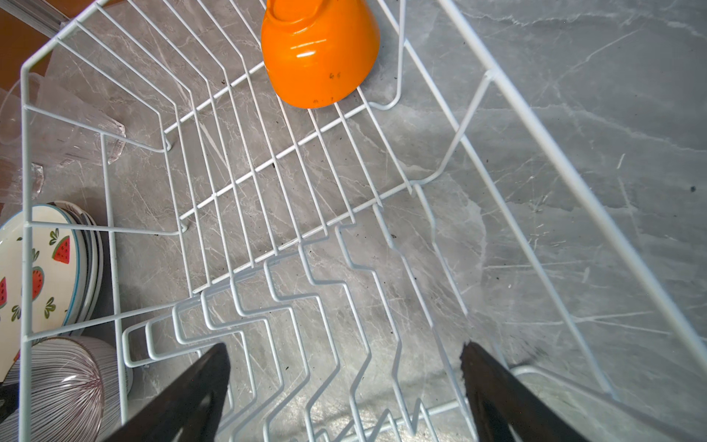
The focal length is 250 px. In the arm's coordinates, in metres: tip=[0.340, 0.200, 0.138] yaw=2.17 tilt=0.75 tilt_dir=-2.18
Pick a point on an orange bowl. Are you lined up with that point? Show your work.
Orange bowl: at (320, 37)
Where the gripper would land, going straight down: (385, 314)
Gap right in the image ≈ -0.035 m
Gap up in the image ≈ 0.199 m
Image right, in the arm's axes = (cos(yaw), sin(yaw)) = (cos(2.17), sin(2.17)) = (-0.564, 0.826)
Image up, in the arm's axes = (-sin(yaw), cos(yaw)) = (-0.826, -0.564)
Move = gap right × image right + gap up × image up = -0.035 × (-0.564, 0.826) + 0.199 × (-0.826, -0.564) = (-0.145, -0.141) m
Target = tip + move = (0.340, 0.200) + (-0.145, -0.141) = (0.195, 0.059) m
Distance to move = √((-0.145)² + (-0.141)²) = 0.202 m
Lined up (within 0.02 m)? 0.202 ≥ 0.02, so no
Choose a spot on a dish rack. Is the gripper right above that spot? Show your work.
Dish rack: at (396, 421)
Where the gripper would land, going straight down: (385, 314)
Gap right in the image ≈ 0.002 m
Gap up in the image ≈ -0.077 m
Image right, in the arm's axes = (cos(yaw), sin(yaw)) = (cos(2.17), sin(2.17)) = (-0.564, 0.826)
Image up, in the arm's axes = (-sin(yaw), cos(yaw)) = (-0.826, -0.564)
Move = gap right × image right + gap up × image up = 0.002 × (-0.564, 0.826) + (-0.077) × (-0.826, -0.564) = (0.062, 0.045) m
Target = tip + move = (0.340, 0.200) + (0.062, 0.045) = (0.402, 0.245) m
Distance to move = √(0.062² + 0.045²) = 0.077 m
Lined up (within 0.02 m)? 0.077 ≥ 0.02, so no
